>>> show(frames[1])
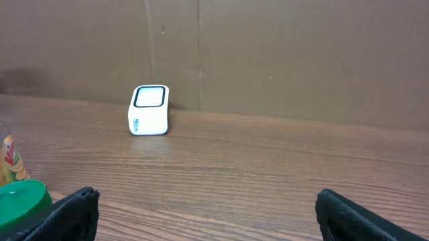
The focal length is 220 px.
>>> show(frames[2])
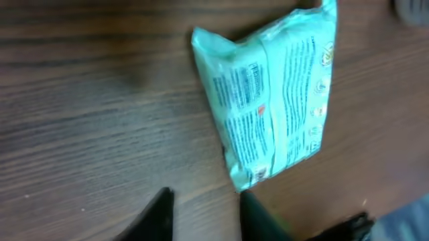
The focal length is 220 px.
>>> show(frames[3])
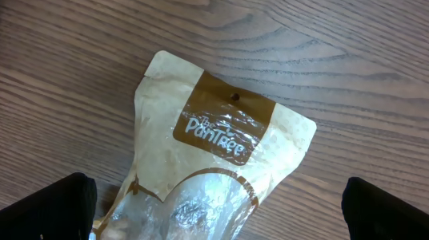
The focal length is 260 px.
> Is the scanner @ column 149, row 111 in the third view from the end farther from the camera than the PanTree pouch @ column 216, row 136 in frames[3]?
Yes.
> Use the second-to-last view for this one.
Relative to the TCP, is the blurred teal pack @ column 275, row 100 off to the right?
Yes.
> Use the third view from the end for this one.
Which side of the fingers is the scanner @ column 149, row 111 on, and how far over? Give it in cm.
Left 14.9 cm.
